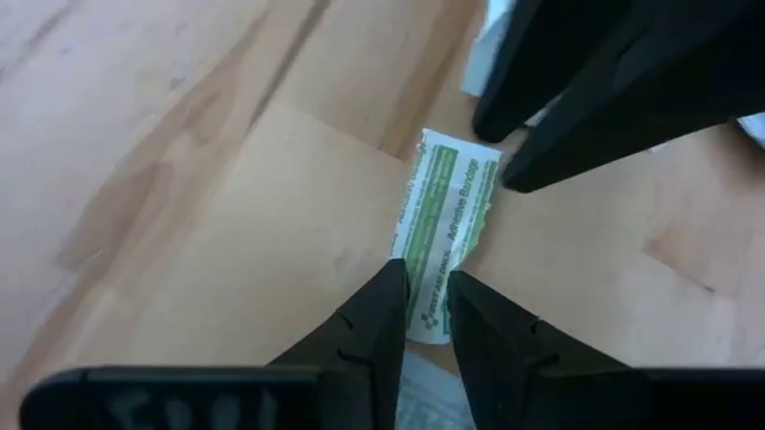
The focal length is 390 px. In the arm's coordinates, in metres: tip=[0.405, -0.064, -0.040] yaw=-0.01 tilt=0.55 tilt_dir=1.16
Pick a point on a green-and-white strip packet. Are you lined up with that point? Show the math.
Green-and-white strip packet: pixel (445, 227)
Going straight down, the gripper lands at: (421, 285)
Offset right in the picture ≈ 0.006 m
Offset up in the picture ≈ 0.016 m
Picture right, in the arm's axes = (cos(yaw), sin(yaw)) = (cos(-0.01), sin(-0.01)) = (1.000, -0.010)
Picture up, in the arm's axes = (-sin(yaw), cos(yaw)) = (0.010, 1.000)
Move = offset right × picture right + offset up × picture up = 0.006 × (1.000, -0.010) + 0.016 × (0.010, 1.000) = (0.006, 0.016) m
Goal = tip + move = (0.405, -0.064) + (0.006, 0.016) = (0.411, -0.048) m
Distance to move = √(0.006² + 0.016²) = 0.017 m
Lined up (within 0.02 m)? 0.017 < 0.02, so yes
